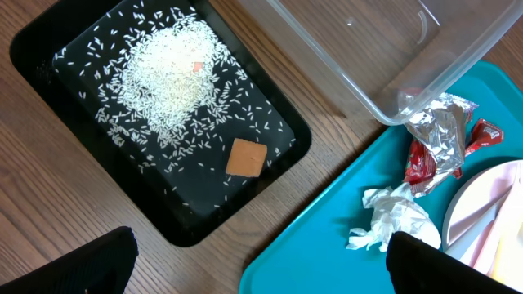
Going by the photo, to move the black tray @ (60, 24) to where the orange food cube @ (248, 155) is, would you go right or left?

right

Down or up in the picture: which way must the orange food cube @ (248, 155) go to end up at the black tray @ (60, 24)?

up

